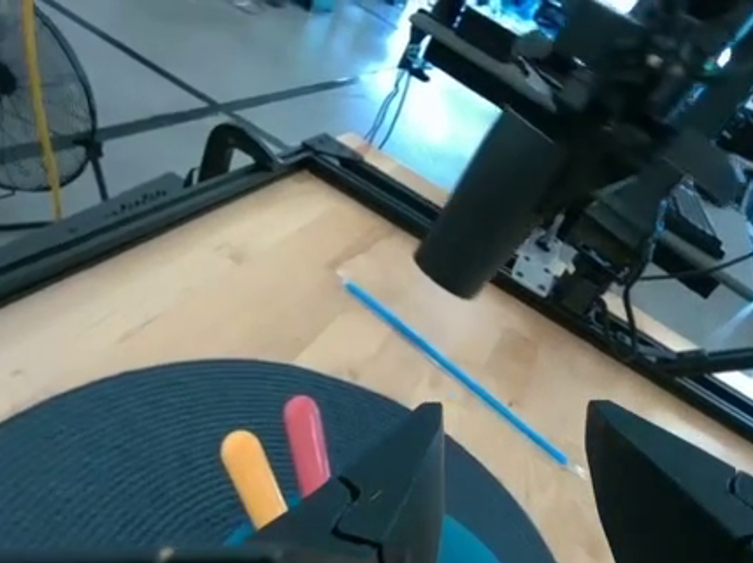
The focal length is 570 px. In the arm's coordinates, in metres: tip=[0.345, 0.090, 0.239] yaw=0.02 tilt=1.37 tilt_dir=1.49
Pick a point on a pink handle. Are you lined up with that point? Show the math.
Pink handle: pixel (301, 411)
Where the gripper would land, going straight down: below the image
Offset right in the image ≈ -0.030 m
Offset up in the image ≈ 0.125 m
Image right, in the arm's axes = (cos(yaw), sin(yaw)) = (cos(0.02), sin(0.02)) = (1.000, 0.020)
Image up, in the arm's axes = (-sin(yaw), cos(yaw)) = (-0.020, 1.000)
Move = offset right * image right + offset up * image up = -0.030 * (1.000, 0.020) + 0.125 * (-0.020, 1.000) = (-0.033, 0.124) m
Target = tip + move = (0.345, 0.090) + (-0.033, 0.124) = (0.312, 0.214) m
Distance to move = sqrt((-0.033)^2 + 0.124^2) = 0.128 m
Lined up (within 0.02 m)? 0.128 >= 0.02, so no
